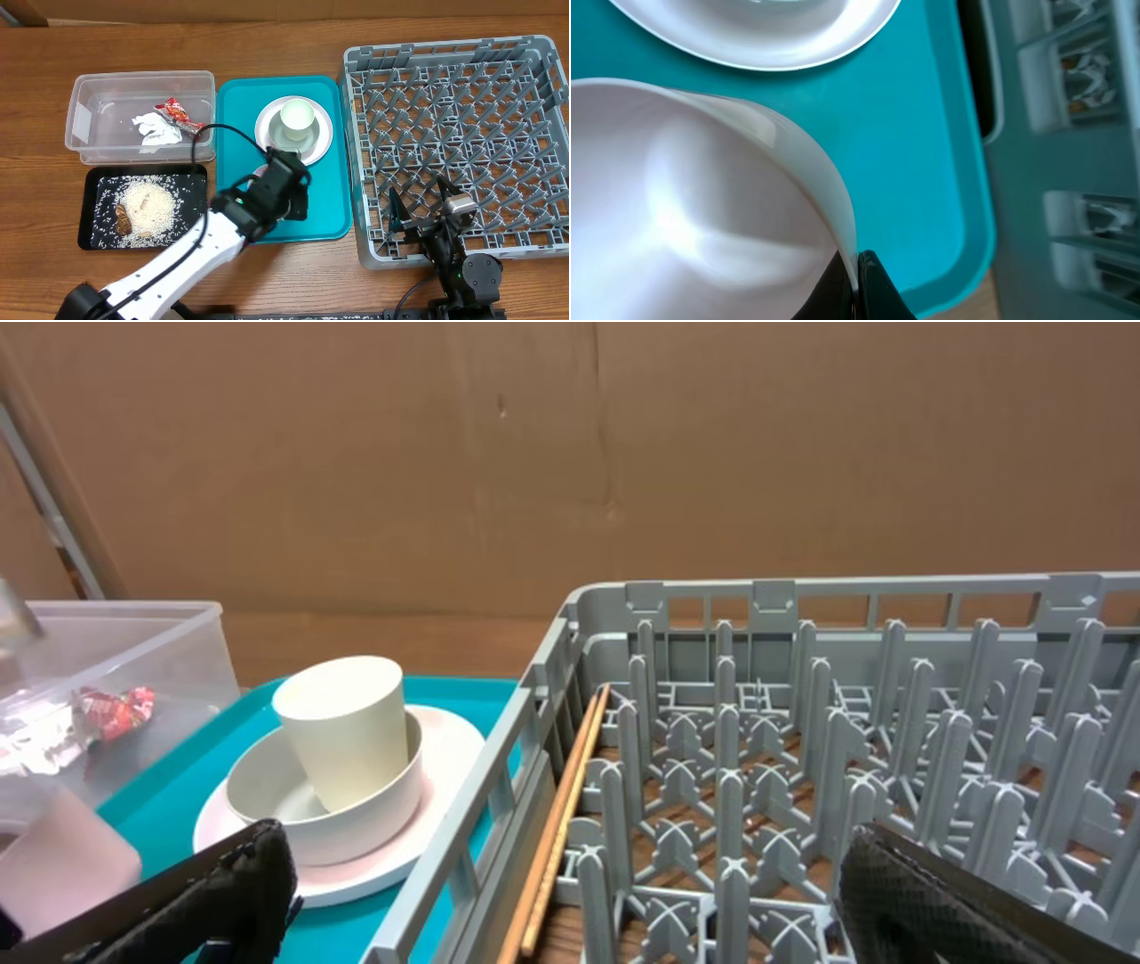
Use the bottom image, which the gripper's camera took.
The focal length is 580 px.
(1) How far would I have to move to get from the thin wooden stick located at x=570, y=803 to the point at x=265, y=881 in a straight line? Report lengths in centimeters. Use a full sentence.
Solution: The vector from the thin wooden stick located at x=570, y=803 to the point at x=265, y=881 has a length of 26.8 centimetres.
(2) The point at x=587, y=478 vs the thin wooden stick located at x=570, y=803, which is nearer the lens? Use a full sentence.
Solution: Weighing the point at x=587, y=478 against the thin wooden stick located at x=570, y=803 for camera distance, the nearer is the thin wooden stick located at x=570, y=803.
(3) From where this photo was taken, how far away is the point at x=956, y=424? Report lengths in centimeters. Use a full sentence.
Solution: Along the camera's viewing axis, the point at x=956, y=424 is 48.0 centimetres out.
